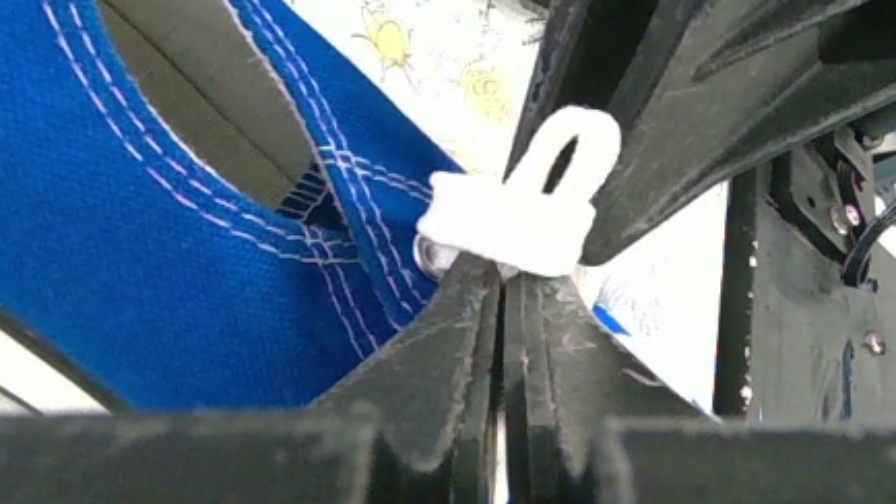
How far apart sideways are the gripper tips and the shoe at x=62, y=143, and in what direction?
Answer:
6.1 centimeters to the left
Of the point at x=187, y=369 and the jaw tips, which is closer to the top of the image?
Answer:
the jaw tips
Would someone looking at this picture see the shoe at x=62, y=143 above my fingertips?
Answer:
yes
